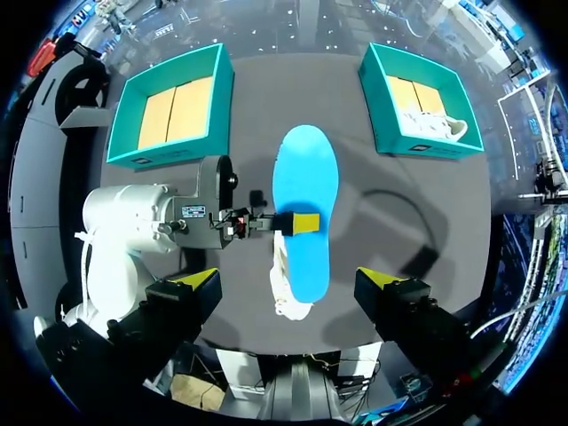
Camera-to-spot at x=138, y=276 range? (Unit: centimetres) Leave out the unit.
Answer: 19
Judging by depth only, is the spot at x=422, y=92 nearer to the viewer than the spot at x=314, y=129?
Answer: No
Is the spot at x=395, y=216 more distant from the camera than 24 centimetres?
Answer: Yes
What's the distance from my viewpoint to the spot at x=335, y=137? (Unit: centimetres) Leave out the unit.
Answer: 47
